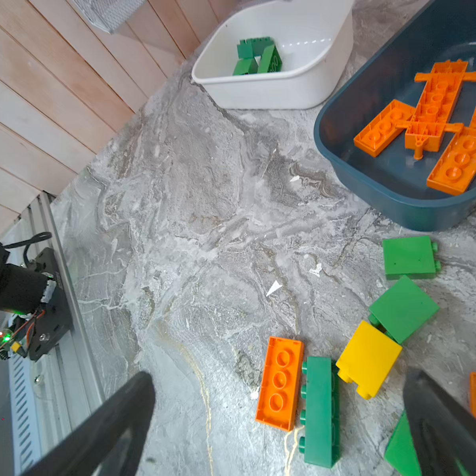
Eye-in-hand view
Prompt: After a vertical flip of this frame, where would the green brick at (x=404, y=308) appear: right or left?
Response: right

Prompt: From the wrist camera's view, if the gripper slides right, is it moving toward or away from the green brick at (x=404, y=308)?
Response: toward

